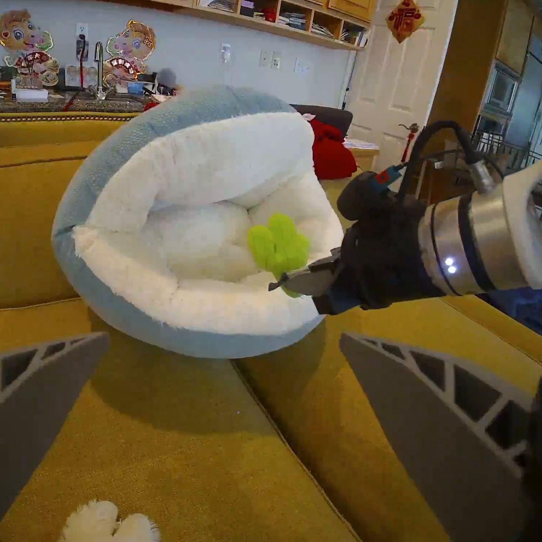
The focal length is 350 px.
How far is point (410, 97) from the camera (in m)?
2.387
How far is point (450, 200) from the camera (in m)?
0.246
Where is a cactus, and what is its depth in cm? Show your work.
Pixel: (280, 244)
Opposite edges: (254, 260), (301, 233)
Size in the image = √((301 - 254)² + (260 - 233)²) = 54 px
Real size ≈ 6.4 cm
Depth = focal length × real size / size in the image = 350 × 6.4 / 54 = 41.5 cm
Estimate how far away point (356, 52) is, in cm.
268.1
